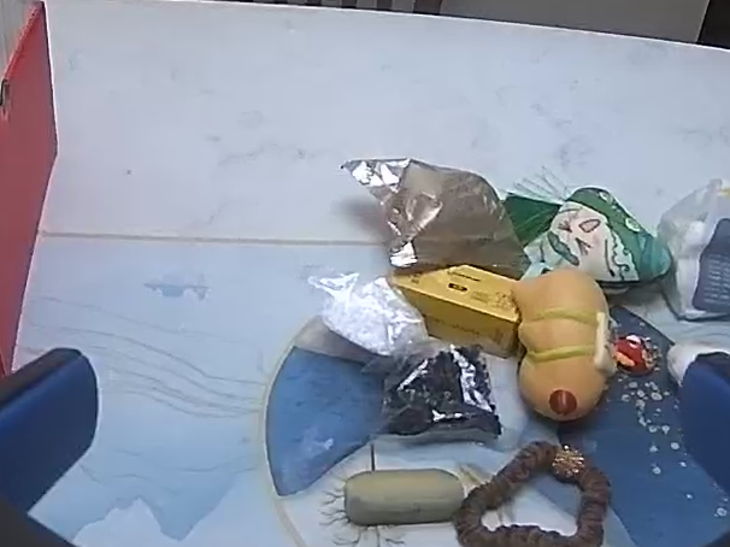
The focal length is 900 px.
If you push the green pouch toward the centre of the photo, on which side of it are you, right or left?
Right.
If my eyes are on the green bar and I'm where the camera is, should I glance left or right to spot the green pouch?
Right.
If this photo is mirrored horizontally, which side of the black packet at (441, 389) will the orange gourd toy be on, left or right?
Left.
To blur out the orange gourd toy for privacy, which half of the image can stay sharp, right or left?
Left.
